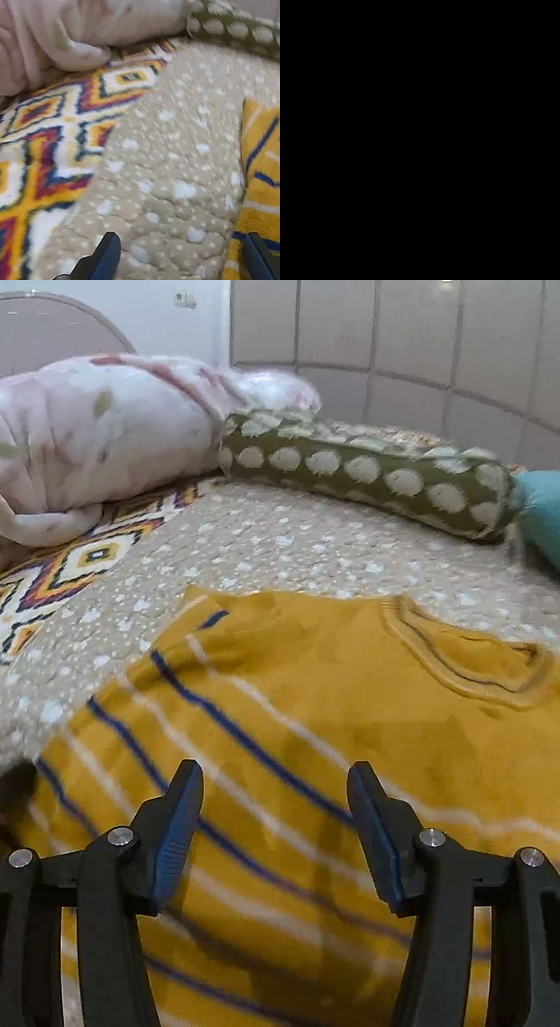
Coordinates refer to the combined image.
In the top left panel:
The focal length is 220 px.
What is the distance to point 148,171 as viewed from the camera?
6.76 inches

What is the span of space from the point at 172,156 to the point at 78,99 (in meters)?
0.16

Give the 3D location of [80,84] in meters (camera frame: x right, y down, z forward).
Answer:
(-0.091, -0.084, 0.315)

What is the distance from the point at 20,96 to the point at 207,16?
1.297ft

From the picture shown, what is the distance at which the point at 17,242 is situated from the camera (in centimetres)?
13.5

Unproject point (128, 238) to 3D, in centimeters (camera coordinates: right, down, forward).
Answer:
(-0.9, 6.2, 13.0)

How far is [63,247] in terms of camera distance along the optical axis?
12.7cm

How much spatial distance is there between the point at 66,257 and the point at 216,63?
37.2cm

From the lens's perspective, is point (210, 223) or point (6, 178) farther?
point (6, 178)

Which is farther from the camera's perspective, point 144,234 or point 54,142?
point 54,142

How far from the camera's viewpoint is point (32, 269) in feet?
0.39

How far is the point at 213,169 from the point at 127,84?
184 mm

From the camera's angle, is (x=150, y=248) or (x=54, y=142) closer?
(x=150, y=248)

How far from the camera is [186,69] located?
0.34 metres

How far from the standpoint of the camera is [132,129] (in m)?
0.21

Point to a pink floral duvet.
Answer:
(23, 20)

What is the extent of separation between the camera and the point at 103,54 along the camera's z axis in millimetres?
366

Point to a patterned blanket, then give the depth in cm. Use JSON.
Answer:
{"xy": [5, 182], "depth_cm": 17.9}

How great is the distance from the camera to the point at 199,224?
134mm
